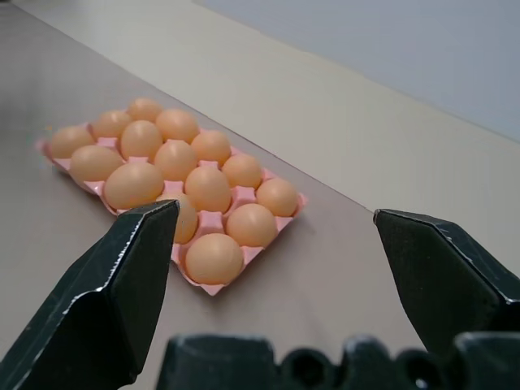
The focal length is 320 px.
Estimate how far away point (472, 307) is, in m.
0.062
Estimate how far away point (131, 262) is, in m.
0.064
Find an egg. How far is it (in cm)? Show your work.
Location: (214, 262)
Endpoints: (185, 259), (243, 259)
Size in the image = 243 - 185 = 58 px
True size ≈ 4.0 cm
Depth = focal length · true size / size in the image = 320 · 4.0 / 58 = 22.1 cm
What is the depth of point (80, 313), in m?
0.056
